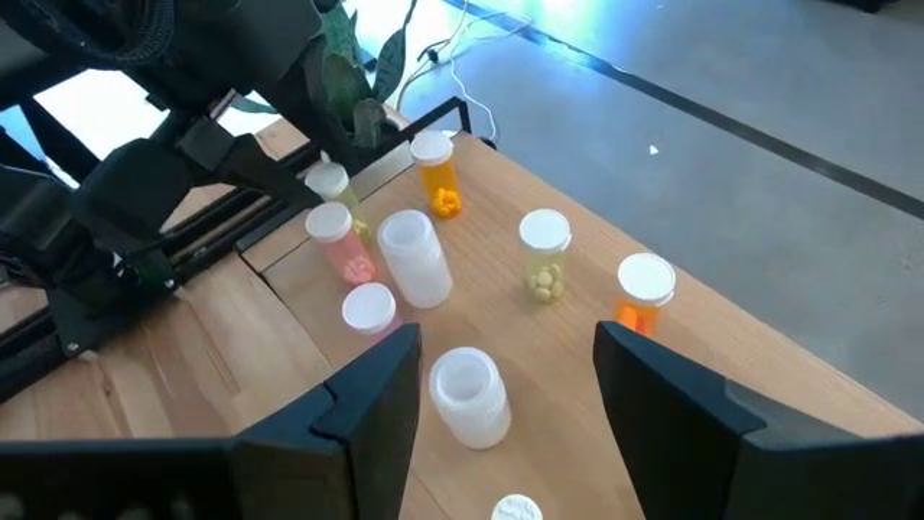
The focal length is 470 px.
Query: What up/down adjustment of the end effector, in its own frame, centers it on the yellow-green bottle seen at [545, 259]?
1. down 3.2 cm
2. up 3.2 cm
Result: 1.
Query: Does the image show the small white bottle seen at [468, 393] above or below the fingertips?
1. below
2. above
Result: 1.
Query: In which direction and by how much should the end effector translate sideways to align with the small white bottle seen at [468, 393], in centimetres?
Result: left 1.2 cm
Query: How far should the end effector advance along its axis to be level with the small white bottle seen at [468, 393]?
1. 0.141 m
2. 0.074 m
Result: 2.
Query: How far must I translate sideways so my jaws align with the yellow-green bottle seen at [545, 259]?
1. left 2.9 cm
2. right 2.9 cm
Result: 2.
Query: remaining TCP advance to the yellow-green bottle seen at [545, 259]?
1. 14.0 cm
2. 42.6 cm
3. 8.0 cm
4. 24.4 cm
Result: 1.
